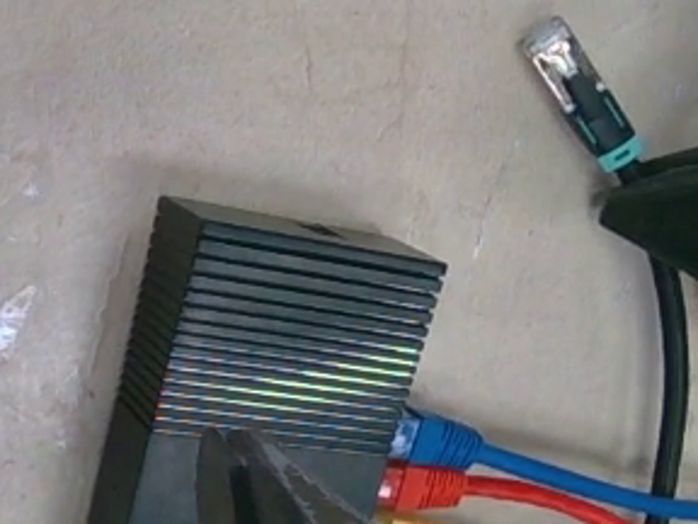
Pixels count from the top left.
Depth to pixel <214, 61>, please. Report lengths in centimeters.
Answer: about 24.9 cm
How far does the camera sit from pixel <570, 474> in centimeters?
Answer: about 31.8 cm
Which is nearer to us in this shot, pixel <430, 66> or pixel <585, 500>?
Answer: pixel <430, 66>
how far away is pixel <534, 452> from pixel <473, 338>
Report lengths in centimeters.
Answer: about 4.6 cm
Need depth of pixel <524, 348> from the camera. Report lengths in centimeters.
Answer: about 32.0 cm
